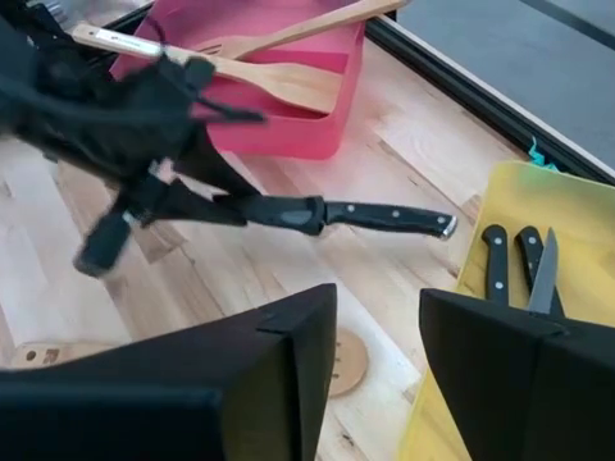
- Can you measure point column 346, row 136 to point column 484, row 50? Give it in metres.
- approximately 1.603 m
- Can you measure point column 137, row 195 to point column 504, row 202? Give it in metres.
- approximately 0.297 m
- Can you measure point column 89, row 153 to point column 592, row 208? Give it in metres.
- approximately 0.379 m
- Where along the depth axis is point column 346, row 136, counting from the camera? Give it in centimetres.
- approximately 45.0 cm
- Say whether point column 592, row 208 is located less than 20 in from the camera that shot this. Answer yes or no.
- yes
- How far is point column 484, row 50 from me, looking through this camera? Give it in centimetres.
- approximately 171.8 cm
